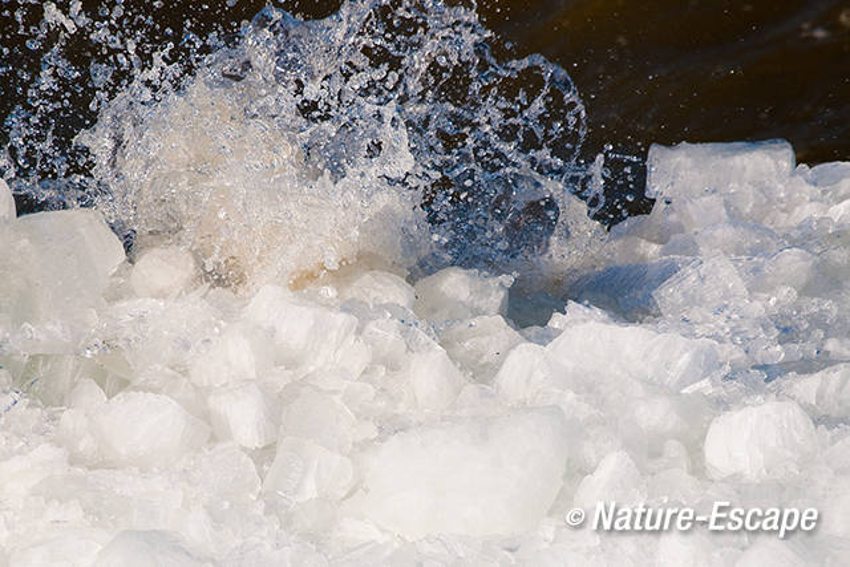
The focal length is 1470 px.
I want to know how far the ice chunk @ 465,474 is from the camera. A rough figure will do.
about 2.0 meters
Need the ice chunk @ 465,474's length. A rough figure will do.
about 0.3 meters
